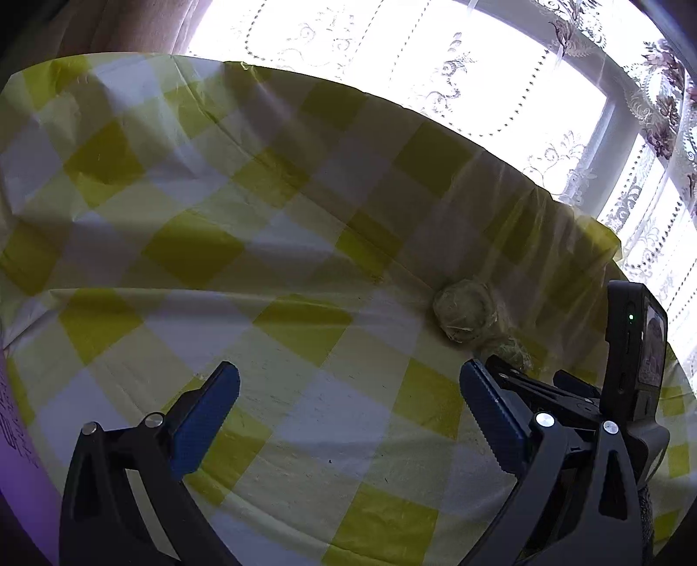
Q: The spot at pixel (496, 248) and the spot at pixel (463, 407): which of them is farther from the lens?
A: spot at pixel (496, 248)
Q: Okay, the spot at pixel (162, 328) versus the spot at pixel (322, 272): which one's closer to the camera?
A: spot at pixel (162, 328)
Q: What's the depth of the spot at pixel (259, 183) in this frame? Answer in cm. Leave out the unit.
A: 21.9
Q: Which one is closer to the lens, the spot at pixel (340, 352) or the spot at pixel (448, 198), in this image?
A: spot at pixel (340, 352)
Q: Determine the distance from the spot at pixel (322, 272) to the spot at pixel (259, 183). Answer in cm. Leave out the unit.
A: 10.0
